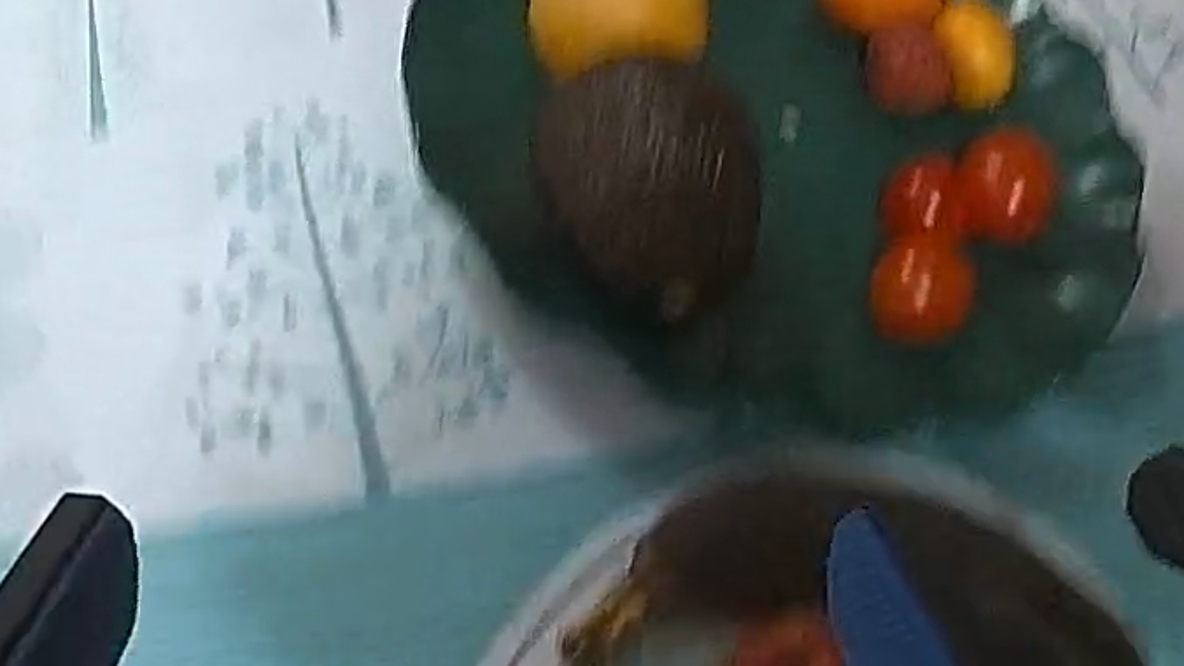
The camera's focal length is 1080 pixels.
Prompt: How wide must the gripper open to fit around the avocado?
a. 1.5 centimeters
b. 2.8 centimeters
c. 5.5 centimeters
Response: c

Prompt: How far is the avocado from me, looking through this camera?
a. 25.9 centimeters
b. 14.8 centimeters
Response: a

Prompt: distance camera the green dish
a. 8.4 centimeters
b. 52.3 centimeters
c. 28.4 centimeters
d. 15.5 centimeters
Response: c

